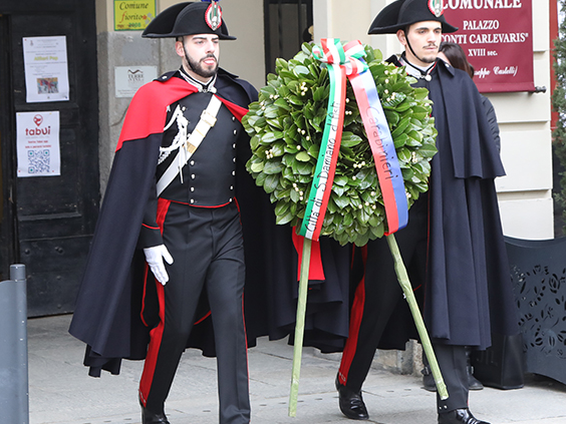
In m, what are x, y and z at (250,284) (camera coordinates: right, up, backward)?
(-0.15, -0.34, -6.78)

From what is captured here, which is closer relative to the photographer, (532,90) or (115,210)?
(115,210)

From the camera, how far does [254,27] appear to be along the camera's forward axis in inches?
410

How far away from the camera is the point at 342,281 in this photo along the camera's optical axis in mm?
6738

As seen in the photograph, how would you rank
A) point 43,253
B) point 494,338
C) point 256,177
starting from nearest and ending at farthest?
point 256,177 < point 494,338 < point 43,253

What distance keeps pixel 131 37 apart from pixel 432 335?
14.1 feet

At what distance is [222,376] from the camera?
636cm

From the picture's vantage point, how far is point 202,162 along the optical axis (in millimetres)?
6371

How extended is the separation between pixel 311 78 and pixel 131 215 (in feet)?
3.25

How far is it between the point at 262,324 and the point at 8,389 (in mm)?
1359

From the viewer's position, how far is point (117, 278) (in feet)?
20.7

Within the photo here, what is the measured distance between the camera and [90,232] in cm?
1045

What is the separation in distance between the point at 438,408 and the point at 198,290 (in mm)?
1318

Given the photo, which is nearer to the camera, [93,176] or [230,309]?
[230,309]

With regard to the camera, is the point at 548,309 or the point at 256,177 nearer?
the point at 256,177

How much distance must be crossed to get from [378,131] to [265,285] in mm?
958

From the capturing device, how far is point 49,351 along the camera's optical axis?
9.17m

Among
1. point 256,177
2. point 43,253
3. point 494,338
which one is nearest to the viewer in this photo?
point 256,177

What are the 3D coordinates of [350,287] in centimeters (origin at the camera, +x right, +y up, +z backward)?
(32, -36, -693)

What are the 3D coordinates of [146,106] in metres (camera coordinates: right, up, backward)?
(-0.60, 0.46, -6.35)

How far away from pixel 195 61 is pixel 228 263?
0.91m

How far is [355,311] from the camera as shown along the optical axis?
6932 millimetres

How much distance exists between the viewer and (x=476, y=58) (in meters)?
8.18
